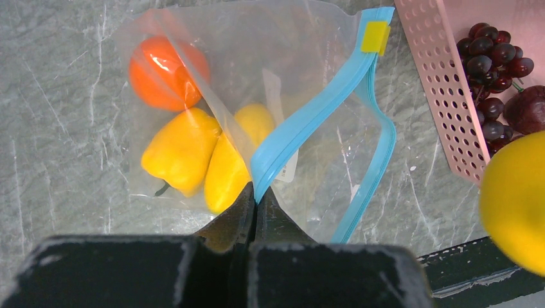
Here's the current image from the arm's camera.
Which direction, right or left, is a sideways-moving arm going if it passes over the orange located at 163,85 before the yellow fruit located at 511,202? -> right
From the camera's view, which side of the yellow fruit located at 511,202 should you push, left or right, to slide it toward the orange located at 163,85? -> right
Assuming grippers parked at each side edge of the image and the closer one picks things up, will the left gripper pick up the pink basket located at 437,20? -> no
